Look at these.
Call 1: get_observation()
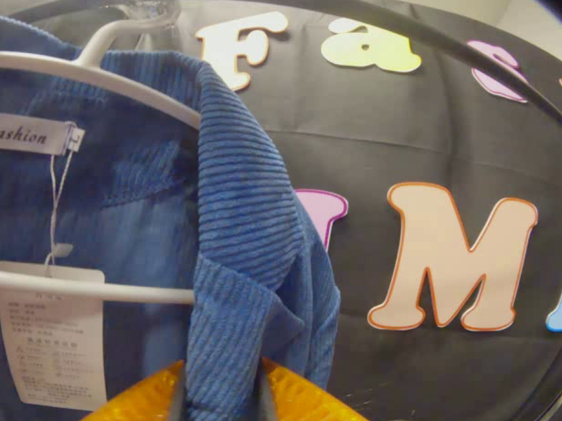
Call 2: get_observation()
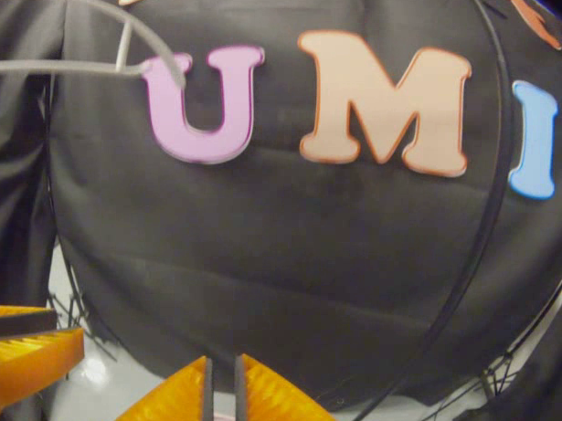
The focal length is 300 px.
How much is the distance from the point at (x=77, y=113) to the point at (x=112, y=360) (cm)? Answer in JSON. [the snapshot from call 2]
{"value_cm": 99.5}

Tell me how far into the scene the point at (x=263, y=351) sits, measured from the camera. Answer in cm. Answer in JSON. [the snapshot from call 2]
{"value_cm": 68.4}

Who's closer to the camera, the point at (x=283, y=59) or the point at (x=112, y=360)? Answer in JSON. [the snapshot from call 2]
{"value": "point at (x=283, y=59)"}

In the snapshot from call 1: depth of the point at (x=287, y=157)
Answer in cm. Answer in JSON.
{"value_cm": 57.2}

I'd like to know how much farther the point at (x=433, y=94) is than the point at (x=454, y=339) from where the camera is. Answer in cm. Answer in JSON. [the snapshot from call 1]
{"value_cm": 8.1}

